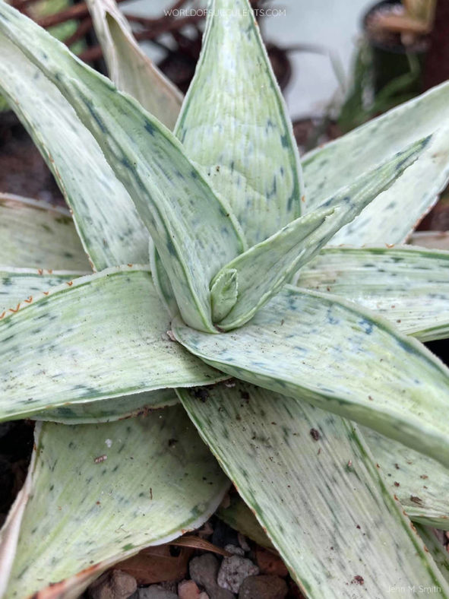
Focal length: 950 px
the pointed leaf tip near 223,293 observed depth: 0.415 meters
the pale green leaf near 304,239 range from camera: 0.394 meters
the brown dead leaf near 157,565 distance from lens: 0.440 meters
